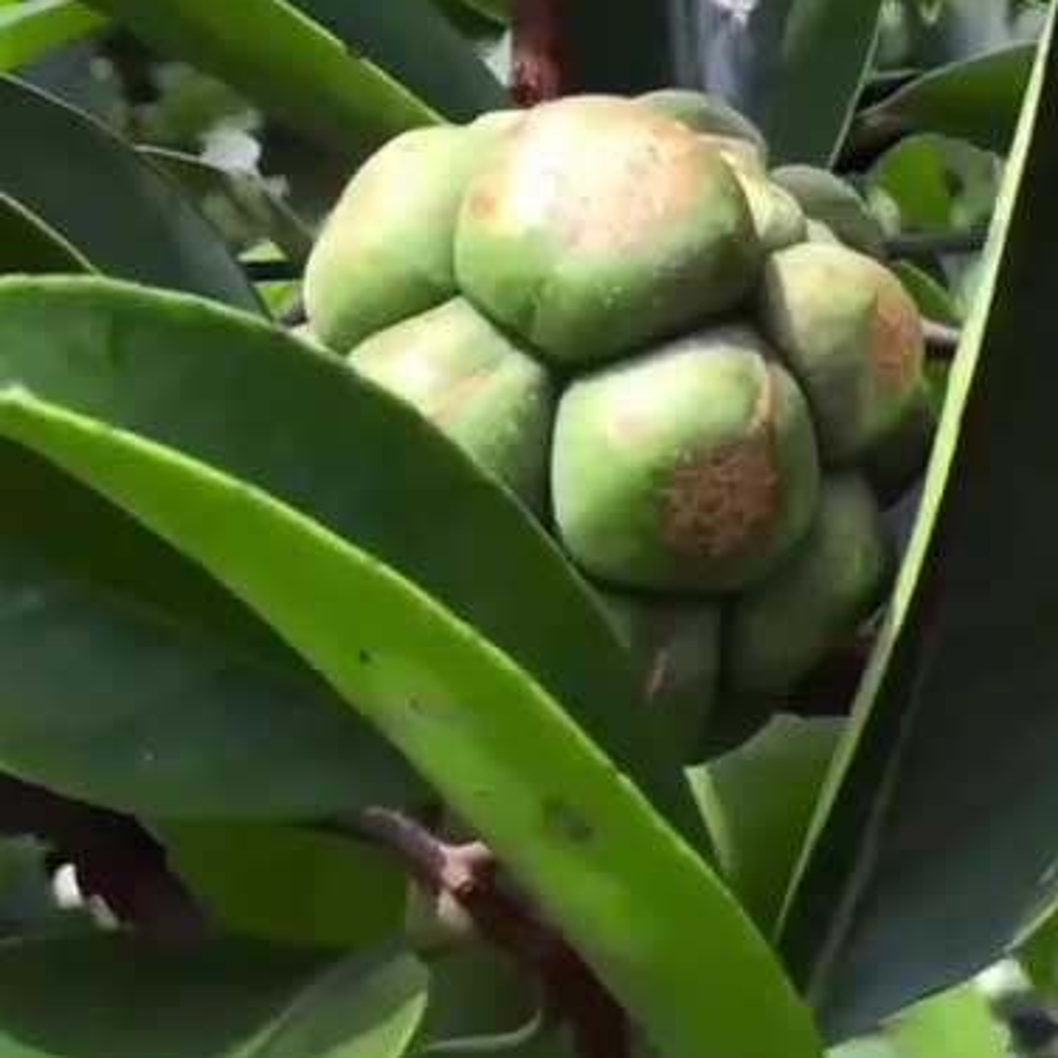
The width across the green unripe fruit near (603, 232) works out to 3.0 centimetres.
